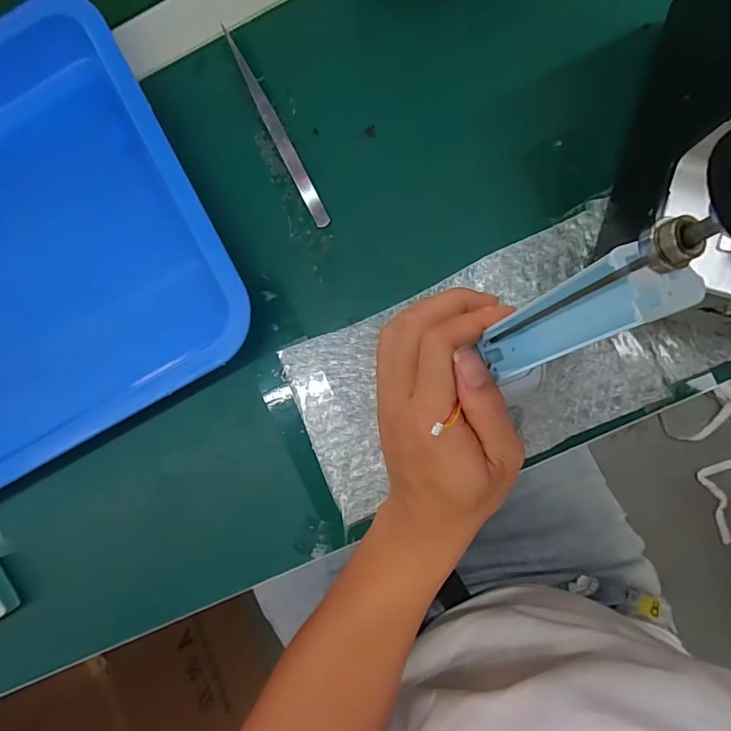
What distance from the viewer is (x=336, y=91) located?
31.5 cm

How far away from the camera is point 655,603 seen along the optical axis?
1.359 ft

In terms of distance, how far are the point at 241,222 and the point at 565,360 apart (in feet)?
0.75

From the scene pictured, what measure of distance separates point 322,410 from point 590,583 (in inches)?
11.06

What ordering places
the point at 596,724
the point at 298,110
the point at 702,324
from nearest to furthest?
the point at 596,724 < the point at 702,324 < the point at 298,110

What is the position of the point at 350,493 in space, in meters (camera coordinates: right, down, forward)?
(-0.010, 0.084, 0.307)

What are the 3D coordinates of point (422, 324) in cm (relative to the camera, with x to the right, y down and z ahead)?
(2.8, -2.0, 22.8)

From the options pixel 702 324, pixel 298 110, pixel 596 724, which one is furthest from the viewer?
pixel 298 110

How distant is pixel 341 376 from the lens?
1.005 ft

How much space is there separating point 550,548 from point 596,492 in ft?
0.25

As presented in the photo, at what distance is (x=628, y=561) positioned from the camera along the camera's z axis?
0.43m

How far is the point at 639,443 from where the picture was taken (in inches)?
38.51

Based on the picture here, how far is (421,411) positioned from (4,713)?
673 millimetres

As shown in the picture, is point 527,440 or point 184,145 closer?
point 527,440

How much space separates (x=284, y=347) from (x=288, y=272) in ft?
0.16

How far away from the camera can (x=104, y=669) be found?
0.66 meters

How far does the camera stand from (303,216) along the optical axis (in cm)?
31.1

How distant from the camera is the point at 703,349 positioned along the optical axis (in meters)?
0.28

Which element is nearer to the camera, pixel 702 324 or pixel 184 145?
pixel 702 324

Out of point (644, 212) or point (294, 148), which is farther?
point (294, 148)

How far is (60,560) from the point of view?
334mm

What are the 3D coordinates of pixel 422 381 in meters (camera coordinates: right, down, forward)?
(0.028, 0.008, 0.224)

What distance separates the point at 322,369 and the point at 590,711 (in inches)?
9.22
